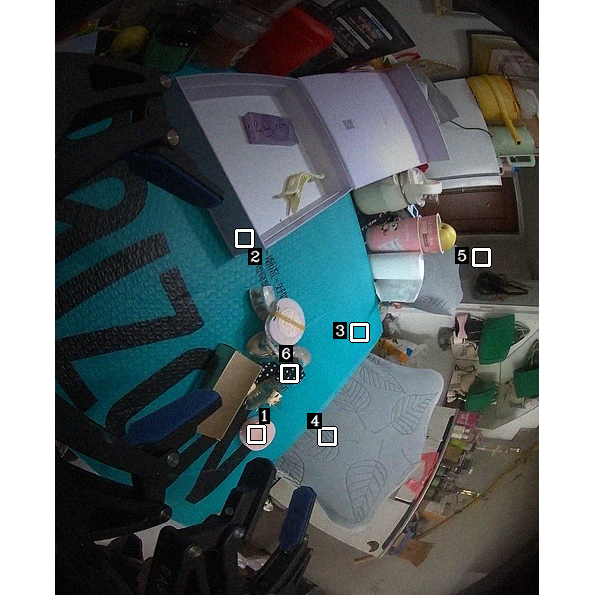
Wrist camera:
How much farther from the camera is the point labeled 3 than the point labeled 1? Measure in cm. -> The camera's distance to the point labeled 3 is greater than its distance to the point labeled 1 by 19.1 centimetres.
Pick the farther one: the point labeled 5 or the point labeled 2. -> Given the point labeled 5 and the point labeled 2, the farther one from the lens is the point labeled 5.
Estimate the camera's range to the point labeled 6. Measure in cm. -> The point labeled 6 is at a depth of 29.8 centimetres.
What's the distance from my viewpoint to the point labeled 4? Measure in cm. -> In this image, the depth of the point labeled 4 is roughly 40.3 centimetres.
